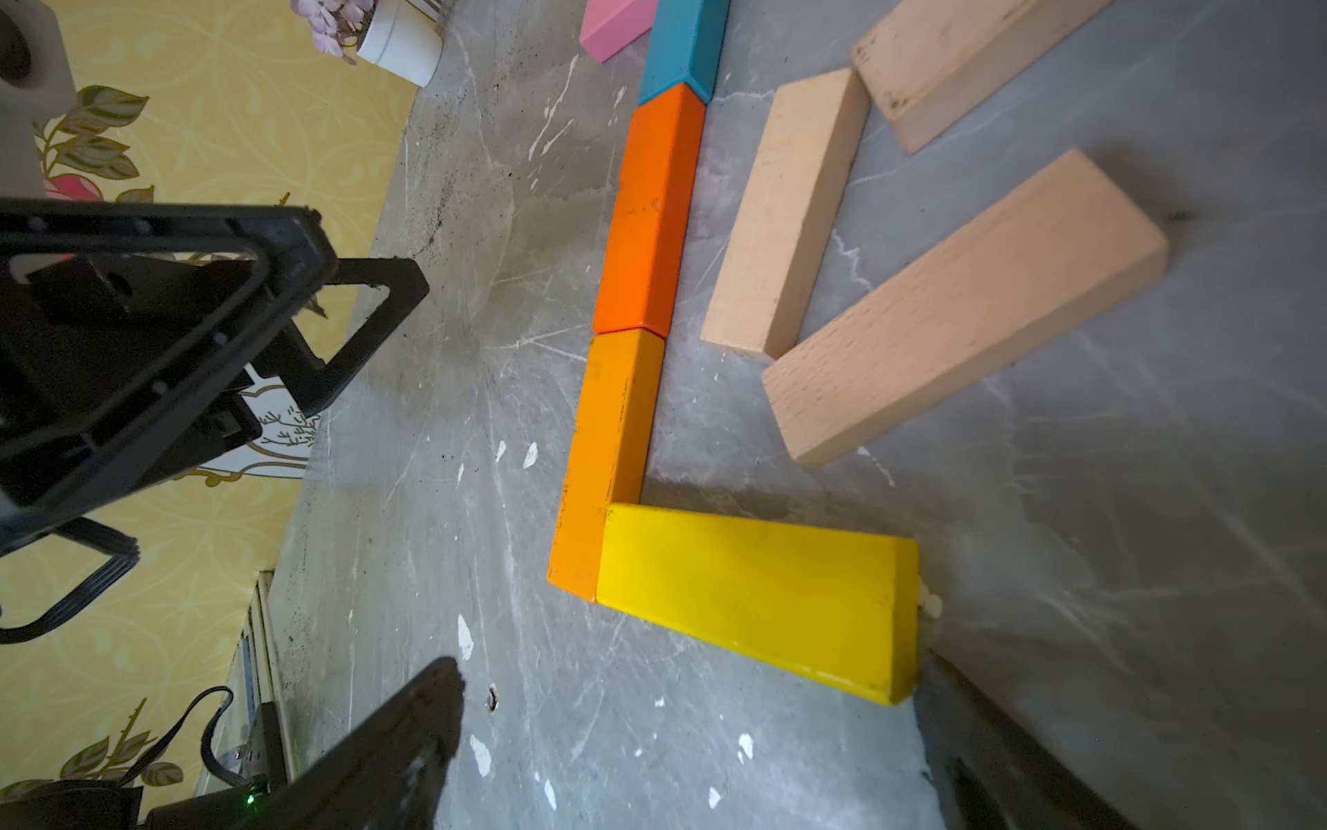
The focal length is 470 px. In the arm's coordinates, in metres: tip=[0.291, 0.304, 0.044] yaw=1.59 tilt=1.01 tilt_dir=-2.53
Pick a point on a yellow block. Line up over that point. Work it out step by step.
Yellow block: pixel (754, 588)
Where the gripper would land: (776, 664)
Error right in the image ≈ 0.004 m
Error up in the image ≈ 0.018 m
Image right, in the arm's axes = (cos(yaw), sin(yaw)) = (cos(1.59), sin(1.59)) = (-0.019, 1.000)
Image up, in the arm's axes = (-sin(yaw), cos(yaw)) = (-1.000, -0.019)
Move = error right × image right + error up × image up = 0.004 × (-0.019, 1.000) + 0.018 × (-1.000, -0.019) = (-0.018, 0.004) m
New position = tip + move = (0.291, 0.304) + (-0.018, 0.004) = (0.273, 0.308) m
Distance to move = √((-0.018)² + 0.004²) = 0.018 m
Already lined up (within 0.02 m)? 0.018 < 0.02, so yes
